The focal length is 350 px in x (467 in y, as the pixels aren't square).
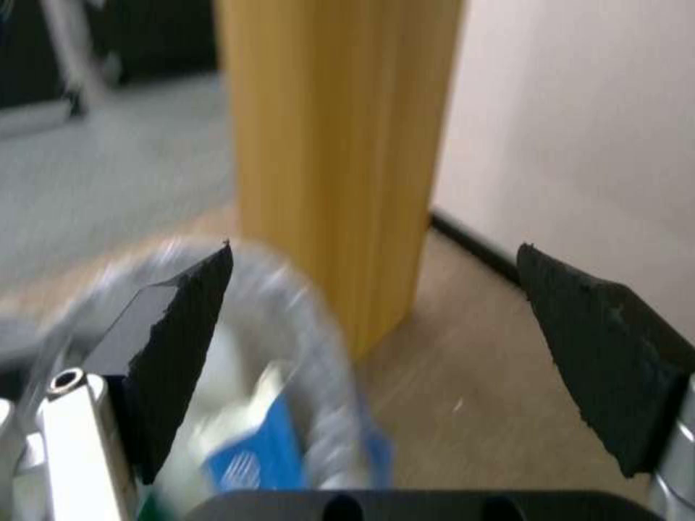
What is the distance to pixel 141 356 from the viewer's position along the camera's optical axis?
7.4cm

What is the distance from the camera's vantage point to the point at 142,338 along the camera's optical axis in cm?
7.8

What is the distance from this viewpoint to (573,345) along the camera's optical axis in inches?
3.78

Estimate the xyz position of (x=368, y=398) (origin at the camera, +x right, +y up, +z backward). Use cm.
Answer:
(3.4, -17.5, -59.4)

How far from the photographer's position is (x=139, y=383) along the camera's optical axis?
0.072m

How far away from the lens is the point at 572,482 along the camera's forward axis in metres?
0.516

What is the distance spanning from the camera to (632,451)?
0.258 ft

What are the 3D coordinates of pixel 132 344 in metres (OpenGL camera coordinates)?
(-0.048, -0.014, -0.077)

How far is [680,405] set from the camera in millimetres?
71

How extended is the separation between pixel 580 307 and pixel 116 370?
0.113 metres

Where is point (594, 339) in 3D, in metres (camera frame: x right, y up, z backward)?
(0.063, -0.015, -0.089)

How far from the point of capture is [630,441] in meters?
0.079

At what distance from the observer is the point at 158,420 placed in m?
0.079
